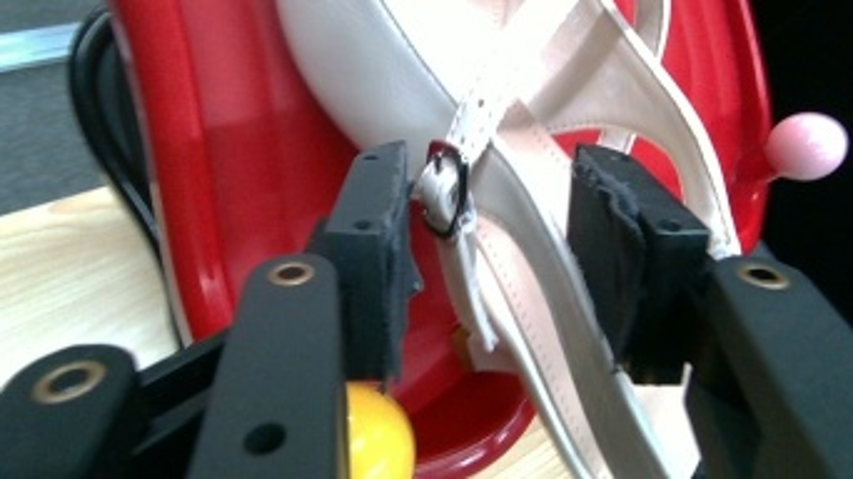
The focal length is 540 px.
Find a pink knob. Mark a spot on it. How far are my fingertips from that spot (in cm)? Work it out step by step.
Where the fingertips would meet: pixel (485, 210), depth ≈ 11.2 cm
Pink knob: pixel (806, 145), depth ≈ 24.8 cm
Ahead = object depth - fingertip depth = 24.8 - 11.2 = 13.6 cm
Right of the fingertips ≈ 16.2 cm
Down from the fingertips ≈ -2.2 cm
Straight-line distance = √(ahead² + right² + down²) = √(13.6² + 16.2² + (-2.2)²) = 21.3 cm
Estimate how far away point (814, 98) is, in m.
1.05
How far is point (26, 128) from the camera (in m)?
1.07
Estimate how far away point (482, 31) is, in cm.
18.6
